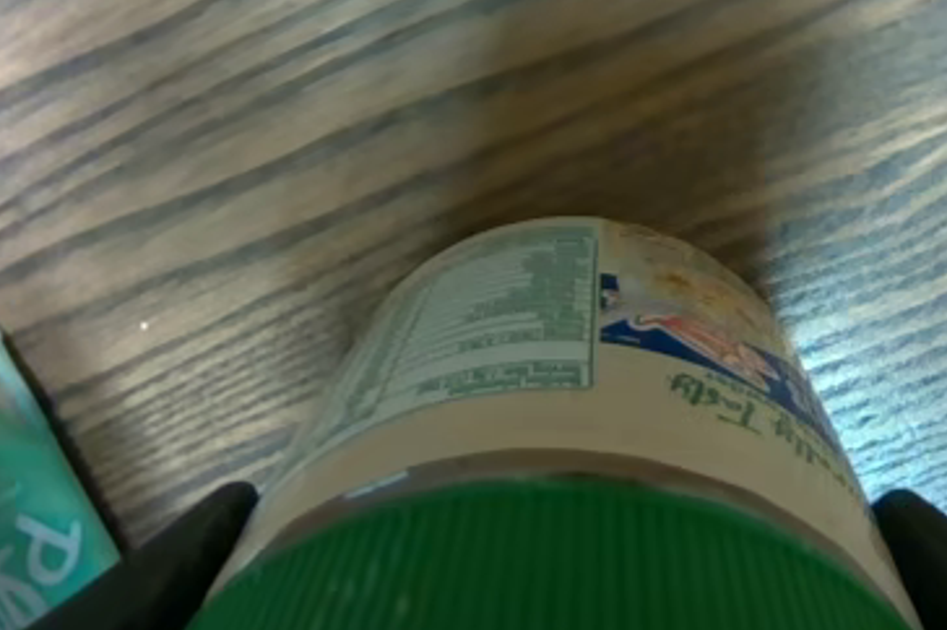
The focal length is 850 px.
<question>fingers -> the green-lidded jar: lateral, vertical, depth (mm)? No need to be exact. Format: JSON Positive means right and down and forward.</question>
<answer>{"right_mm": -2, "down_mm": -25, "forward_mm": -24}</answer>
